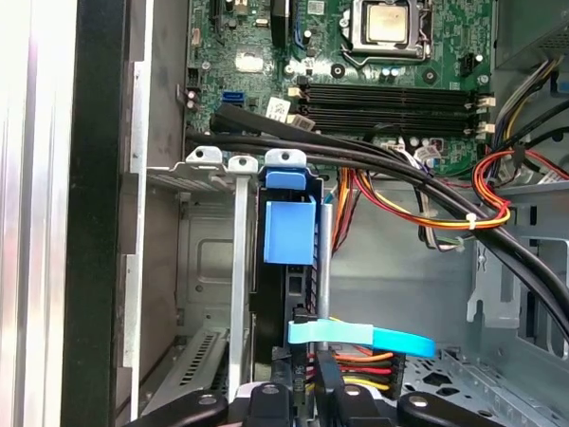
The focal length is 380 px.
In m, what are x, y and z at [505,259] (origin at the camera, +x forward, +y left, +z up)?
(0.216, -0.128, -0.027)

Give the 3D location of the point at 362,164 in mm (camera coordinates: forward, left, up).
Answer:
(236, -49, 31)

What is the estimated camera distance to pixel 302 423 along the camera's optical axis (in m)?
0.155

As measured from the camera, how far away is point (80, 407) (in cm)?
13.7

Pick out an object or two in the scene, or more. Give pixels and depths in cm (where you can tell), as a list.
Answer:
- light blue data cable (364, 338)
- disk (289, 230): 15.7 cm
- silver drive cage (208, 176)

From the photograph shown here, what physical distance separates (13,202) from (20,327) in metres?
0.105

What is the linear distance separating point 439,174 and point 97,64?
0.251 metres

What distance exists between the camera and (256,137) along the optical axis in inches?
9.18

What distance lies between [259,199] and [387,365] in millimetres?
92

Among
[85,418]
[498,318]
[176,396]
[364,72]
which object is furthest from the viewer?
[364,72]

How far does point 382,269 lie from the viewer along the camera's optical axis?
31.5 centimetres

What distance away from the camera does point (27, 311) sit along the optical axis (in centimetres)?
30.7

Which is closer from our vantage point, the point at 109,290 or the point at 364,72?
the point at 109,290

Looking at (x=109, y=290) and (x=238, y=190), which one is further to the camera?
(x=238, y=190)

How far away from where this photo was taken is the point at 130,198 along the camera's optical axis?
0.145 m

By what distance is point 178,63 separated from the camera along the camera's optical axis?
0.898 feet

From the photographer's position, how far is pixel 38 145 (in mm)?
308

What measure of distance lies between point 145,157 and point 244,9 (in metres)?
0.197
